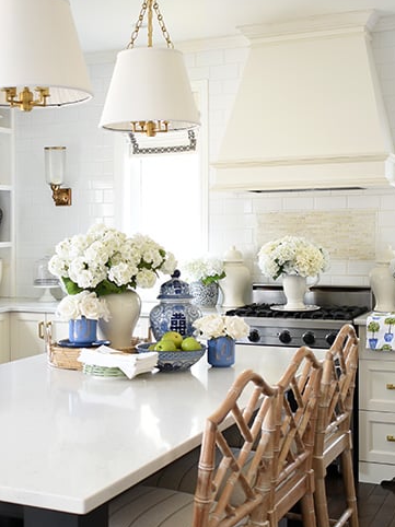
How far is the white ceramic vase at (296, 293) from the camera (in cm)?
533.2
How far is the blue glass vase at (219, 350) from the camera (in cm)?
334.0
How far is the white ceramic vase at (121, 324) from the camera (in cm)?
331.6
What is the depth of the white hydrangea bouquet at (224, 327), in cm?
326.6
